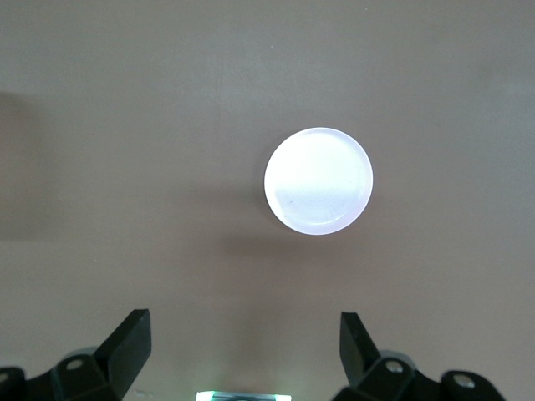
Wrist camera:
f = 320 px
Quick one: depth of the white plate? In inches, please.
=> 22.3
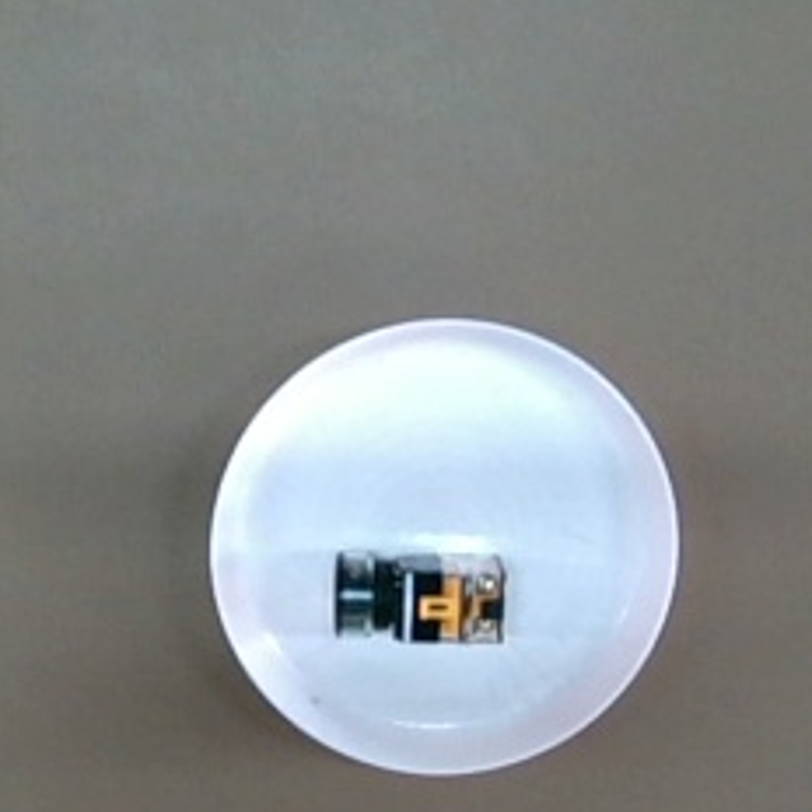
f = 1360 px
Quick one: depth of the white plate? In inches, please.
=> 21.3
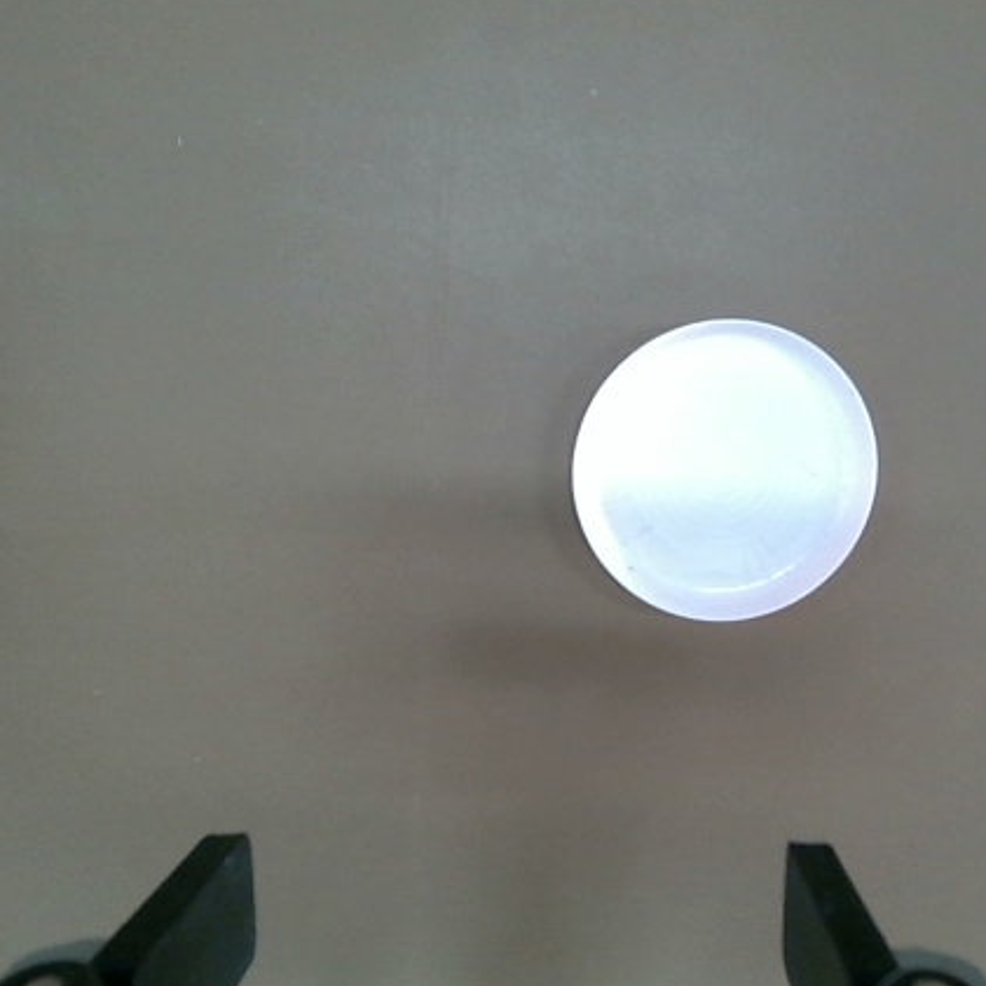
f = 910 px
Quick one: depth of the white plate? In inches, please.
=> 22.2
